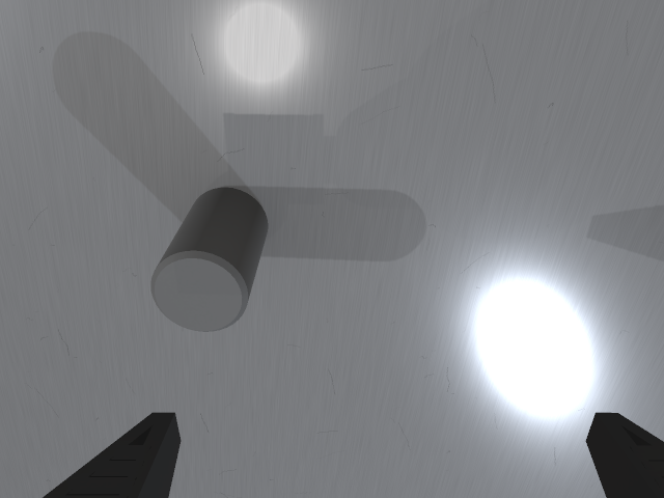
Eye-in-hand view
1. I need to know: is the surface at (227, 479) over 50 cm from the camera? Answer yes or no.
No
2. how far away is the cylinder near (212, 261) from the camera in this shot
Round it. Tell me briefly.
Looking through the camera, the cylinder near (212, 261) is about 14 cm away.
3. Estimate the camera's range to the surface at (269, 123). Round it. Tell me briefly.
The estimated depth of the surface at (269, 123) from the camera is 17 cm.
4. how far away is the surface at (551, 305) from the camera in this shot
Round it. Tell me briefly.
The surface at (551, 305) sits 20 cm from the camera.
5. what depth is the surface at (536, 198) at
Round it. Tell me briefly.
The estimated depth of the surface at (536, 198) from the camera is 18 cm.
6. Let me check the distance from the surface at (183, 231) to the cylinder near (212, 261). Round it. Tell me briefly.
The 3D distance between the surface at (183, 231) and the cylinder near (212, 261) comes to 2 cm.
